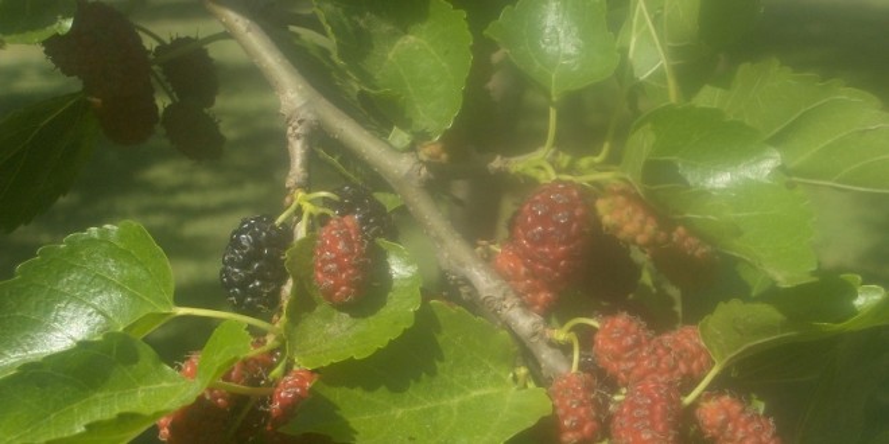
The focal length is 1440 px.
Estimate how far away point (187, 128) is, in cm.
43.7
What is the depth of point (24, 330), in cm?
31.4
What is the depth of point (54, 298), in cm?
31.7
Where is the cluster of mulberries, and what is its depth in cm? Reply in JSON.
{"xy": [547, 242], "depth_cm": 32.6}
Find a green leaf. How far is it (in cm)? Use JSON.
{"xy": [723, 189], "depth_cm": 31.0}
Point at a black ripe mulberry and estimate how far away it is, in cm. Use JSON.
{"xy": [255, 264], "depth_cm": 33.3}
